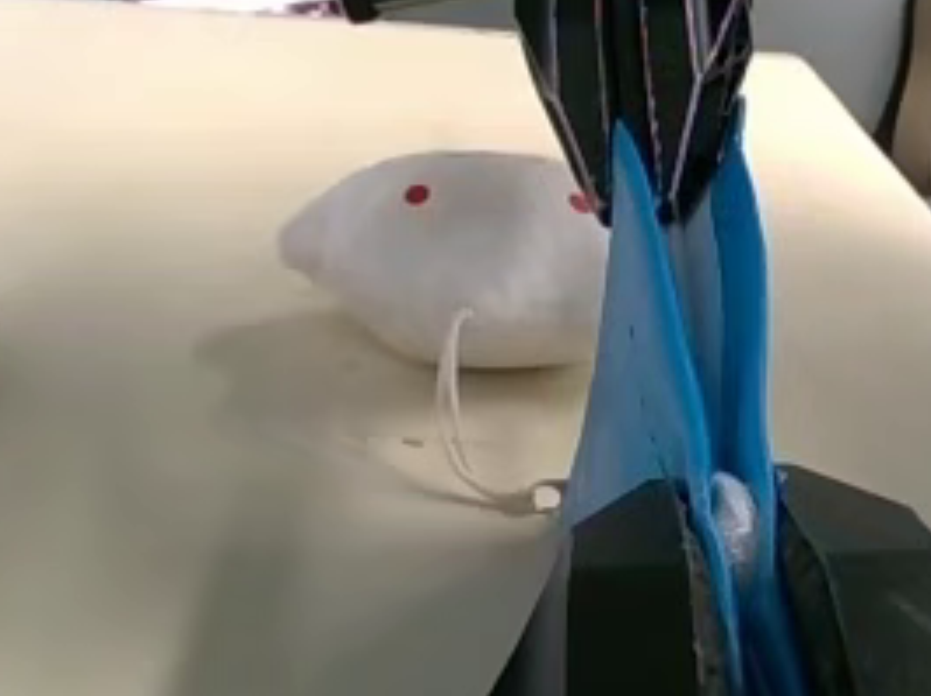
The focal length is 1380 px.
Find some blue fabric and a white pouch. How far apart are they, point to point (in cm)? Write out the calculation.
Blue fabric: at (670, 365), depth ≈ 10.2 cm
White pouch: at (456, 253), depth ≈ 29.2 cm
Offset in the image plane ≈ 4.3 cm
Depth offset = 29.2 − 10.2 = 19.0 cm
Total distance = √(offset in the image plane² + depth offset²) = √(4.3² + 19.0²) = 19.5 cm
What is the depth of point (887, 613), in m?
0.072
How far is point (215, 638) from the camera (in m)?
0.216
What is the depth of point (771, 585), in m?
0.082
